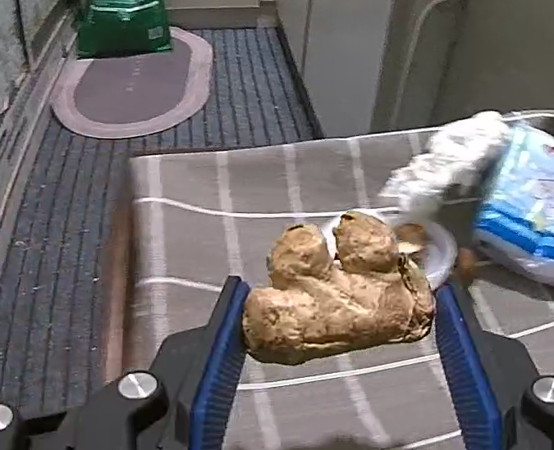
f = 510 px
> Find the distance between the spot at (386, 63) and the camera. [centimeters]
59.4 cm
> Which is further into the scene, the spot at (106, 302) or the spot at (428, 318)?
the spot at (106, 302)
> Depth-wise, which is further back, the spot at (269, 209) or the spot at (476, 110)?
the spot at (476, 110)
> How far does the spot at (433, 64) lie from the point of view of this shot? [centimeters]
57.4 cm
